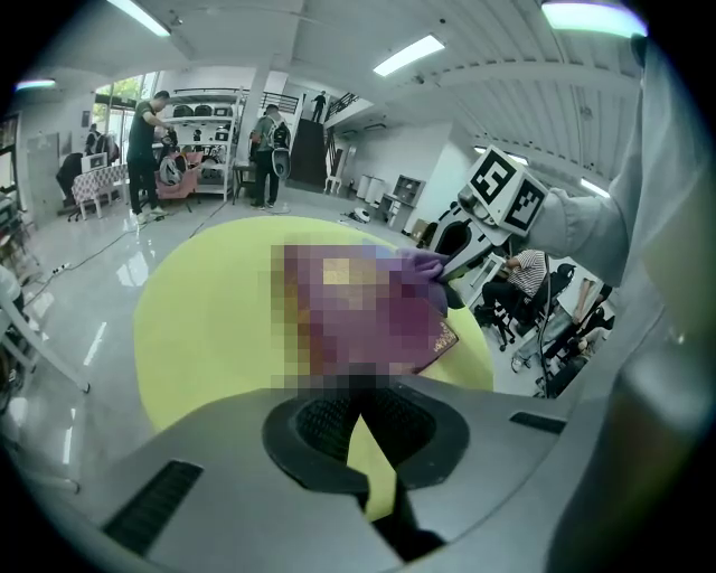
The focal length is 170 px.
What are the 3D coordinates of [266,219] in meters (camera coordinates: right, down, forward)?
(-0.236, -0.164, 0.392)

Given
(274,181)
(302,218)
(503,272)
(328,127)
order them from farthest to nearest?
(328,127)
(274,181)
(503,272)
(302,218)

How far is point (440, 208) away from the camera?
4129 mm

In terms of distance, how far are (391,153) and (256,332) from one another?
18.778 ft

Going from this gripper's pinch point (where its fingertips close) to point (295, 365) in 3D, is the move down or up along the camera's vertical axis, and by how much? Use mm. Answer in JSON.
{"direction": "down", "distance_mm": 24}

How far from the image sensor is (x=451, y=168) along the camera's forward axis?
11.482ft

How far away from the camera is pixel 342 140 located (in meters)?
4.575

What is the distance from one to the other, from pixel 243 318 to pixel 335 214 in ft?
13.058

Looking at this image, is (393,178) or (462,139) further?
(393,178)

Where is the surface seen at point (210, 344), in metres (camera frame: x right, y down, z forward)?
(-0.139, 0.058, 0.125)

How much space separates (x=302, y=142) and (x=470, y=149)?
469.1cm

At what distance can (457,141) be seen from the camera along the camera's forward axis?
3052 mm

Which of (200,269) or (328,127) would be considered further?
(328,127)

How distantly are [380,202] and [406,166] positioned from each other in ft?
4.079

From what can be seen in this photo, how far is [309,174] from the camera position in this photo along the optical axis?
466.3 cm

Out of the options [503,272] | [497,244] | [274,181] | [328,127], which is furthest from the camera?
[328,127]

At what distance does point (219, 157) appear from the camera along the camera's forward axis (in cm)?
223.9

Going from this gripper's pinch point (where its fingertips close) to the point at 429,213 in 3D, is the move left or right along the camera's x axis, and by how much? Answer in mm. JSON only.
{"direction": "right", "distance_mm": 1880}

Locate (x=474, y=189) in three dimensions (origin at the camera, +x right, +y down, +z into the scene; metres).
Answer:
(0.144, -0.115, 0.167)

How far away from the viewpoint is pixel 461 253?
0.696 ft

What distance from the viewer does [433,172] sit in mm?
3462

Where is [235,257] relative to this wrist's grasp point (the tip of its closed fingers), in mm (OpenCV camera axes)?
(-205, -94, 126)

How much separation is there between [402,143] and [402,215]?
2.178 meters

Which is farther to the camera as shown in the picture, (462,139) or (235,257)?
(462,139)

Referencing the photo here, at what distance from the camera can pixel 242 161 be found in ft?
7.968

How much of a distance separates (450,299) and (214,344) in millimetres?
317

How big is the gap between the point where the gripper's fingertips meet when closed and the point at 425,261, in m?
0.190
